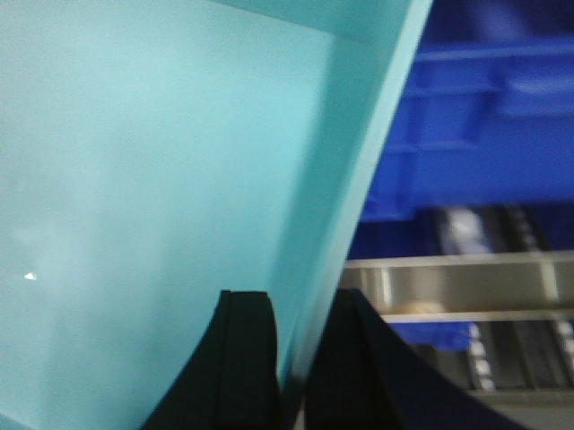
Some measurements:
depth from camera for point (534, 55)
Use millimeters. approximately 268 mm
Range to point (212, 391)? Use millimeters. approximately 75 mm
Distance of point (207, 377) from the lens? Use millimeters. approximately 78 mm
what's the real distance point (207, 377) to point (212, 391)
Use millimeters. approximately 4 mm
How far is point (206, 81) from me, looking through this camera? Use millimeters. approximately 194 mm
